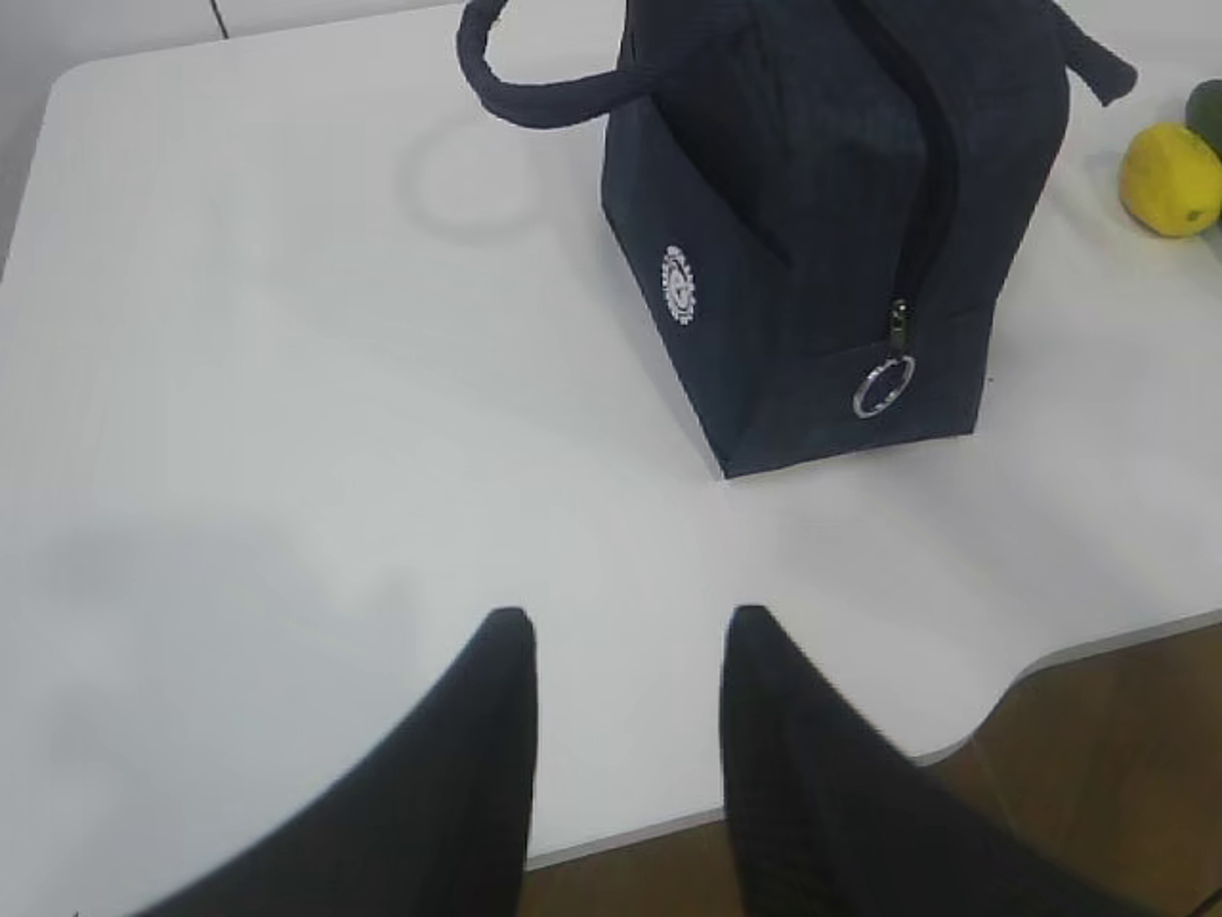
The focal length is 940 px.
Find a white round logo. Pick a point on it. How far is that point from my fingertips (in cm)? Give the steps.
Where the fingertips would meet: at (632, 704), depth ≈ 12.0 cm
White round logo: at (676, 272), depth ≈ 40.7 cm
Ahead = object depth - fingertip depth = 40.7 - 12.0 = 28.7 cm
Right of the fingertips ≈ 2.6 cm
Down from the fingertips ≈ -10.3 cm
Distance = sqrt(ahead^2 + right^2 + down^2) = sqrt(28.7^2 + 2.6^2 + (-10.3)^2) = 30.6 cm
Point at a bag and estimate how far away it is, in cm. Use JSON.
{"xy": [825, 170], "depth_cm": 29.9}
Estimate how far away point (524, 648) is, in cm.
10.8
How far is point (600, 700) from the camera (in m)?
0.357
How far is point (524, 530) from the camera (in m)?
0.406
